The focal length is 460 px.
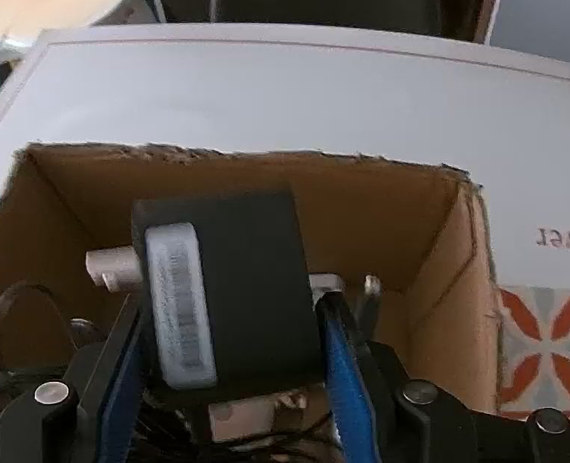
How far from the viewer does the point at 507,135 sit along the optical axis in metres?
0.41

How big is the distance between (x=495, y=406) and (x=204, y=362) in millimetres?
116

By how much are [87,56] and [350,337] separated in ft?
1.72

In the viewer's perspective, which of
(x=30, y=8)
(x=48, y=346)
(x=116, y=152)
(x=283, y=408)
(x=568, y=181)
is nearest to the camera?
(x=116, y=152)

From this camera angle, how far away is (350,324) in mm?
106

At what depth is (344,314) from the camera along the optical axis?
0.11 meters

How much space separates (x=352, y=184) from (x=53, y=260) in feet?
0.59

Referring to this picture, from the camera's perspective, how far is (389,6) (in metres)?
0.71

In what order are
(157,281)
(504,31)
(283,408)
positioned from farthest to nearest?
(504,31) > (283,408) > (157,281)

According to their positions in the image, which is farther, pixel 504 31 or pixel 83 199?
pixel 504 31

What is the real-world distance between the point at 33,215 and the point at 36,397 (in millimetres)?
187

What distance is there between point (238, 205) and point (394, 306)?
23.1 cm

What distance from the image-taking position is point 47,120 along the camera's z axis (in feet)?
1.45

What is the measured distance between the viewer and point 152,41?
0.50m

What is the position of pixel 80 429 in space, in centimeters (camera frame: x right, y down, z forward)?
(-3.5, 3.6, 6.9)

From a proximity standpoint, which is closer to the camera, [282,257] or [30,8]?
[282,257]

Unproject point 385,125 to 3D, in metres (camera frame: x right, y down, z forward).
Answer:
(0.096, -0.098, 0.417)

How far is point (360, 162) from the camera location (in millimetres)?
204

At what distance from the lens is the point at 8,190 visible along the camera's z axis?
204mm

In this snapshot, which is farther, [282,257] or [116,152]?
[116,152]

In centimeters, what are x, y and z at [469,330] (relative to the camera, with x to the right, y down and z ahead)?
(8.2, 4.4, 18.8)

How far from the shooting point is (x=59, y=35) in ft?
1.71

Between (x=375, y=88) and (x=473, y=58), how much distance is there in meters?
0.13
